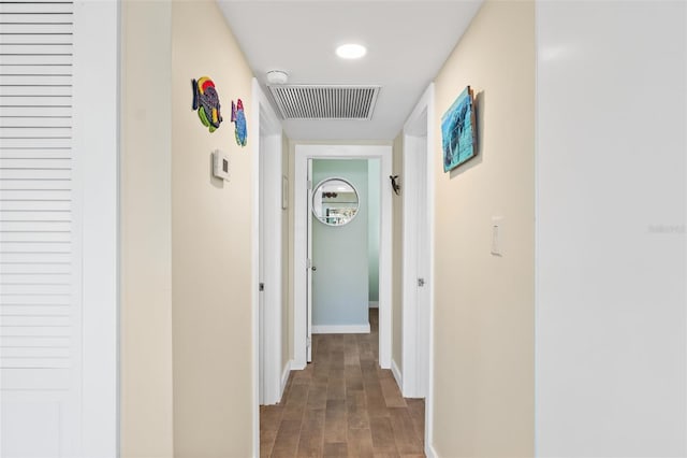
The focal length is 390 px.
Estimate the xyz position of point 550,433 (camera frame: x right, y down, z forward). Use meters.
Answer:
(0.52, 0.51, 0.98)

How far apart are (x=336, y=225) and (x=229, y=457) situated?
11.6 feet

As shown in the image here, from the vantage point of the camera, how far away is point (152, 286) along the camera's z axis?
1132 mm

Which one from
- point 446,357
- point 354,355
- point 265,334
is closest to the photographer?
point 446,357

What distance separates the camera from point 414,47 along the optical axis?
1.85m

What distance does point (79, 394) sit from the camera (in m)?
1.14

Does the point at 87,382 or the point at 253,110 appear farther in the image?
the point at 253,110

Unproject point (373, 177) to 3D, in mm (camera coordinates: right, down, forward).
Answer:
(446, -771, 5891)

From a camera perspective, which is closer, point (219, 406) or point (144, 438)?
point (144, 438)

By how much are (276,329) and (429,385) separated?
126 cm

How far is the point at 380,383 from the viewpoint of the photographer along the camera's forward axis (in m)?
3.44

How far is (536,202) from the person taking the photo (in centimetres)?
107

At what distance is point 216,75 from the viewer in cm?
150

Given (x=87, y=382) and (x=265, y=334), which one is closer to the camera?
(x=87, y=382)

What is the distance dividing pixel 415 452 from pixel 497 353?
53.4 inches

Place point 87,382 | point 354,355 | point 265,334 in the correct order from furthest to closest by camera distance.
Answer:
point 354,355 → point 265,334 → point 87,382

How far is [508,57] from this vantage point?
1.27m

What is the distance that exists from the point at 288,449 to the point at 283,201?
1893 mm

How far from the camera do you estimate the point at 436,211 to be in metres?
2.21

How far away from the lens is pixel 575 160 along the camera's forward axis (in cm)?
85

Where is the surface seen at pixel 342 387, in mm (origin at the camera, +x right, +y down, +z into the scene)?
(-5, 1355, 3334)

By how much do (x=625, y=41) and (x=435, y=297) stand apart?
5.57ft

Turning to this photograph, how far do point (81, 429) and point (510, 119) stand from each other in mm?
1609
